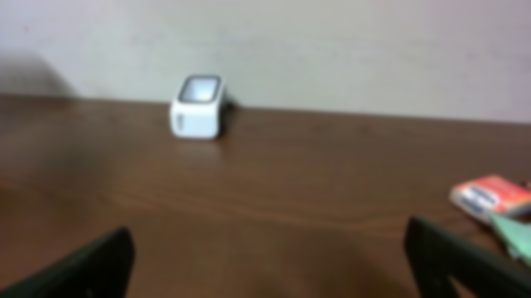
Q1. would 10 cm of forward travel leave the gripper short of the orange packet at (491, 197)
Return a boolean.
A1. true

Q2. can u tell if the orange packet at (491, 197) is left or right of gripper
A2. Pretty sure it's right.

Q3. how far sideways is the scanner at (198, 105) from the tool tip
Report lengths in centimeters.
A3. About 11.9 cm to the left.

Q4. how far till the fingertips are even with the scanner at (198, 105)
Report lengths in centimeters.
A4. That'd be 39.6 cm.

